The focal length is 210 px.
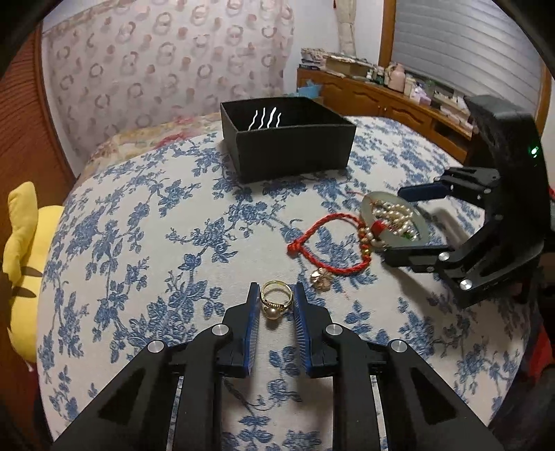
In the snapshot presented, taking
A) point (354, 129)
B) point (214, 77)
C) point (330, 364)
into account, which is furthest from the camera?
point (214, 77)

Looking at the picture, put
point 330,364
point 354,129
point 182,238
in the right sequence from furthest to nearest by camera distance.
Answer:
point 354,129
point 182,238
point 330,364

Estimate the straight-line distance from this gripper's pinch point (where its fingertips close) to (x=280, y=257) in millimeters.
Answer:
29

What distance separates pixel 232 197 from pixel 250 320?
13.2 cm

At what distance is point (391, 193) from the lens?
0.193 m

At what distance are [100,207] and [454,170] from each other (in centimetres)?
40.0

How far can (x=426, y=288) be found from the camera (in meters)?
0.134

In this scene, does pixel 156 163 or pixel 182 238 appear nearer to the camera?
pixel 182 238

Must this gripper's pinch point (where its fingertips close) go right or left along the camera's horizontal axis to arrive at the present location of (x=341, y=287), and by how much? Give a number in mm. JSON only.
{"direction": "right", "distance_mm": 44}

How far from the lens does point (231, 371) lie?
2.59 inches

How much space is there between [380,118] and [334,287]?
45.3 cm

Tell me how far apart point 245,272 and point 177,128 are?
124.5cm

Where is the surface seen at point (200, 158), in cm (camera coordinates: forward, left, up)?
(24.6, 9.7, 9.9)

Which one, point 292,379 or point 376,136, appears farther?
point 376,136

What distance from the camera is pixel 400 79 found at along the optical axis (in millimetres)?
1091

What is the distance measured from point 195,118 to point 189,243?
4.236 feet

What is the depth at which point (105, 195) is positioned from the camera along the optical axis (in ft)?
0.661

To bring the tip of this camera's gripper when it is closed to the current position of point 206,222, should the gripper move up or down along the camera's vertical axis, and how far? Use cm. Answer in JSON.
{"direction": "up", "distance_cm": 4.6}

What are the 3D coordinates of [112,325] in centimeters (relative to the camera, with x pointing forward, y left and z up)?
(10.7, 11.7, -6.4)

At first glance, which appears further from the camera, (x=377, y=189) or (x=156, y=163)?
(x=156, y=163)

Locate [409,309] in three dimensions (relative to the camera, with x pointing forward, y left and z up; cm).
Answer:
(12.4, -9.4, -5.2)

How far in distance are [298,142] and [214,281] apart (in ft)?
0.475

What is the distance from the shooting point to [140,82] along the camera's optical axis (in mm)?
1170

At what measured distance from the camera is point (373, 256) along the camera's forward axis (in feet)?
0.507

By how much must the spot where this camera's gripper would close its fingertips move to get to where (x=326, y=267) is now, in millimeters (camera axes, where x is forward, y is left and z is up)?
(15, -35, 13)

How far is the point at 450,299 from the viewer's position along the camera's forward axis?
0.413ft

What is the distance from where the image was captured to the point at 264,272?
0.472 feet
